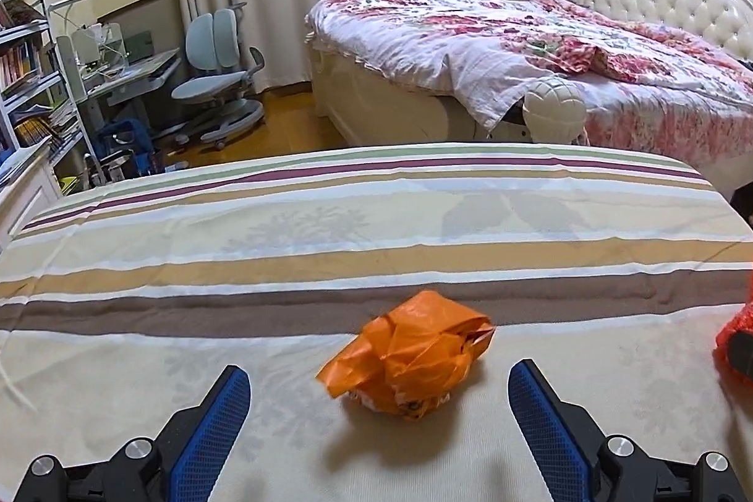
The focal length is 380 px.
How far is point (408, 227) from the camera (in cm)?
22.7
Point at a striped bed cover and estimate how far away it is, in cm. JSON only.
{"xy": [311, 225], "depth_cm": 23.6}
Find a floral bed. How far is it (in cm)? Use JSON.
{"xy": [558, 59], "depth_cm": 51.8}
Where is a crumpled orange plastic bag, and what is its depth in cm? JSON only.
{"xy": [408, 355], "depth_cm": 11.6}
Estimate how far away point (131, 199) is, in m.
0.296
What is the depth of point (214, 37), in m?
1.791
